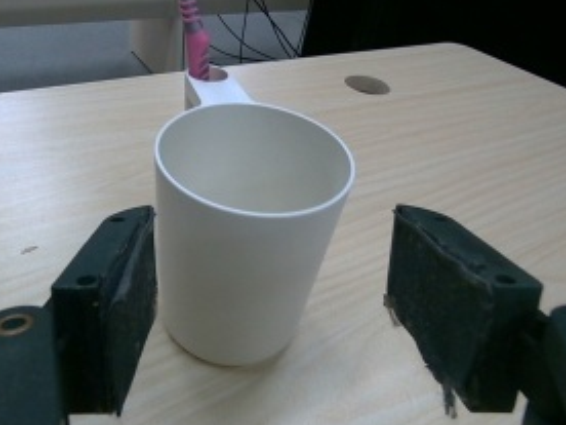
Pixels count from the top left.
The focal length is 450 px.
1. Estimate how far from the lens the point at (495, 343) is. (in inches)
Roughly 2.9 in.
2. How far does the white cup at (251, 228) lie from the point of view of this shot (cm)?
Its depth is about 14.2 cm.
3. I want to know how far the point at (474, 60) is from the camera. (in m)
0.597 m.
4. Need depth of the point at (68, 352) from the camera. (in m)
I'd say 0.068 m.
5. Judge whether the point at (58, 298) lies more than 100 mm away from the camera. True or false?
false
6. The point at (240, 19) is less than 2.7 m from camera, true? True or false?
true
